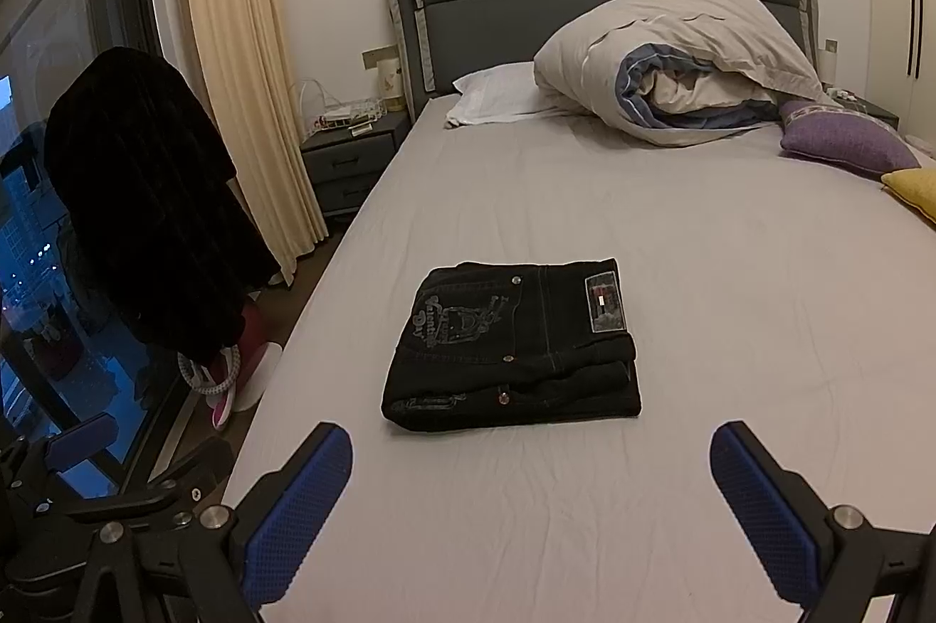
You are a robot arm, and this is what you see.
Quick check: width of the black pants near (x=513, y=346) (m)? 0.266 m.
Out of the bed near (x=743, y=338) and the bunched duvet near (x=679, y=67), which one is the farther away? The bunched duvet.
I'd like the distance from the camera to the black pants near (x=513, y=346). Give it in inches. 19.0 in.
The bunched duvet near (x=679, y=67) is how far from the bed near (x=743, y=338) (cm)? 90.0 cm.
